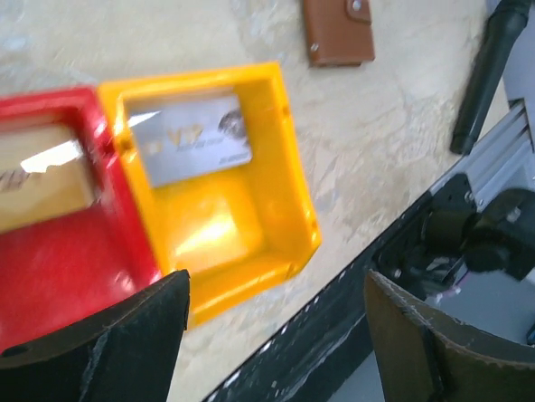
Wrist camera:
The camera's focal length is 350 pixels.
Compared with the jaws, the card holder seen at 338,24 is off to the right.
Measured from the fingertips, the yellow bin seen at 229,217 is 179 mm away.
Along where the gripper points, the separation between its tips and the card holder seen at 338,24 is 290 mm.
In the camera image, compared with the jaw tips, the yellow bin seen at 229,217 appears higher.
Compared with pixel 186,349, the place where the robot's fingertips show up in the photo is higher.
